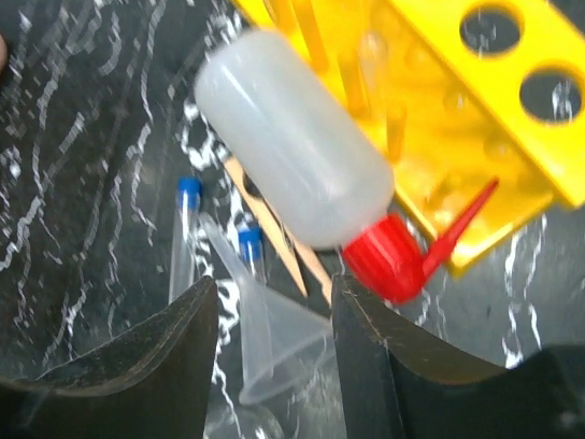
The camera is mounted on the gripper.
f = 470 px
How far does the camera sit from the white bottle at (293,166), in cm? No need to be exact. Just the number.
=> 22
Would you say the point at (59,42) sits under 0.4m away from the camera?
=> Yes.
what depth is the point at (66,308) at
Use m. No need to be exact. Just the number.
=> 0.29
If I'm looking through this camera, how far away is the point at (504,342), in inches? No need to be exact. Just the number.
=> 9
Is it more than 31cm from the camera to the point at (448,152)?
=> No.
